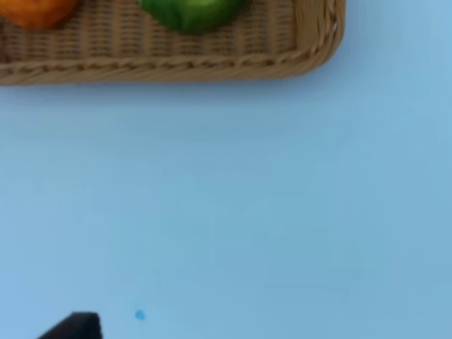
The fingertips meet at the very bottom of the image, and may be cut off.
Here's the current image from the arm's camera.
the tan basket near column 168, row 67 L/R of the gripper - left
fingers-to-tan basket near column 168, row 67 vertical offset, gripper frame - up 2.9 cm
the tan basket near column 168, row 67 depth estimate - 34.2 cm
